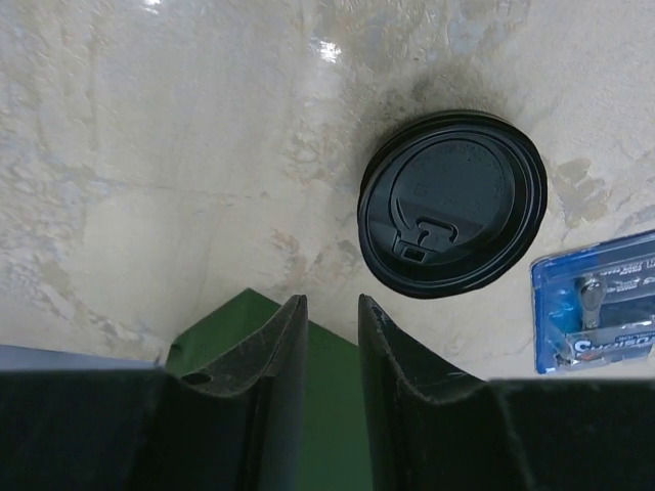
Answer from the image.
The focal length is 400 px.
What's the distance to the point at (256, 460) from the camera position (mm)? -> 64 millimetres.
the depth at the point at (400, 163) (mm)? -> 185 millimetres.
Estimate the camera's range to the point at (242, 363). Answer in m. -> 0.081 metres.
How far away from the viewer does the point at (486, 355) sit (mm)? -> 387 millimetres.
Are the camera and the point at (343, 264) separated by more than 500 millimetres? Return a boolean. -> False
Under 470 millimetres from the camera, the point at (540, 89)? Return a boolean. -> True
